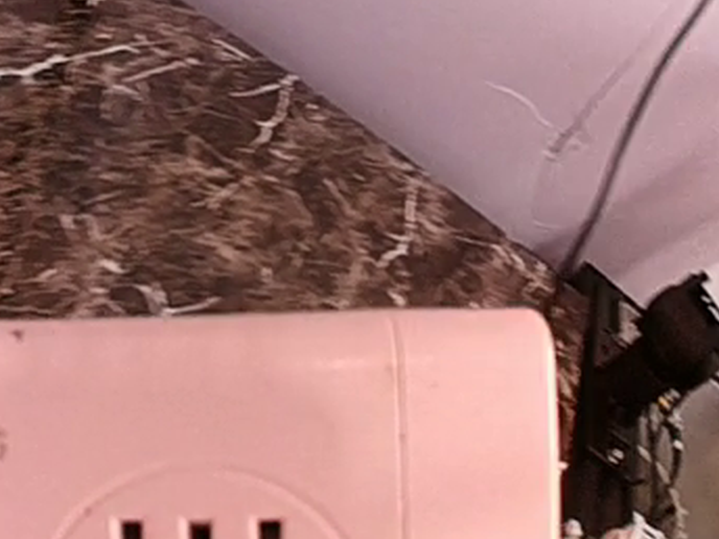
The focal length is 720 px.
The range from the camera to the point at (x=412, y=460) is 6.3cm.
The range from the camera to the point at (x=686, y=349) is 57.5cm.
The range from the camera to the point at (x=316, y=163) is 66.9cm.
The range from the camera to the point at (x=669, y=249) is 82.5cm.
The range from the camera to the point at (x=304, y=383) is 6.3cm.
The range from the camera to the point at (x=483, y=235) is 75.6cm.
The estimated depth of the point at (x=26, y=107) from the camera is 50.5cm.
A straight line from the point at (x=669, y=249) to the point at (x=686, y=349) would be 28.3cm long.
